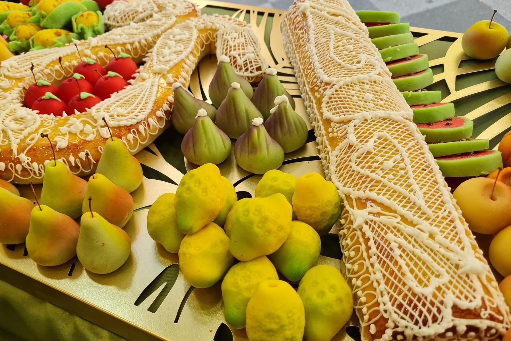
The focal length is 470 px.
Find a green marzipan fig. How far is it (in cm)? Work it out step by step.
Pixel: (286, 125)
Endpoints: (275, 97), (296, 149)
Size in pixels = sqrt((296 - 275)**2 + (149 - 97)**2) = 56 px
Actual size ~ 4.6 cm
Distance from the camera = focal length * actual size / size in pixels = 470 * 4.6 / 56 = 38.6 cm
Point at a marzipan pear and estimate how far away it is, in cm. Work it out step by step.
Pixel: (62, 188)
Endpoints: (41, 133), (75, 217)
Size in pixels = sqrt((75 - 41)**2 + (217 - 133)**2) = 91 px
Actual size ~ 6.6 cm
Distance from the camera = focal length * actual size / size in pixels = 470 * 6.6 / 91 = 34.1 cm
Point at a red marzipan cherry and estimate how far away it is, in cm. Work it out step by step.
Pixel: (122, 65)
Endpoints: (104, 46), (133, 73)
Size in pixels = sqrt((133 - 104)**2 + (73 - 46)**2) = 40 px
Actual size ~ 3.8 cm
Distance from the camera = focal length * actual size / size in pixels = 470 * 3.8 / 40 = 44.6 cm
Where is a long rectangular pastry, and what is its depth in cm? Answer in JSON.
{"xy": [390, 199], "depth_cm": 31.1}
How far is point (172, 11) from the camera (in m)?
0.515
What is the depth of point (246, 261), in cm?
29.8
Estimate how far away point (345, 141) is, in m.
0.355
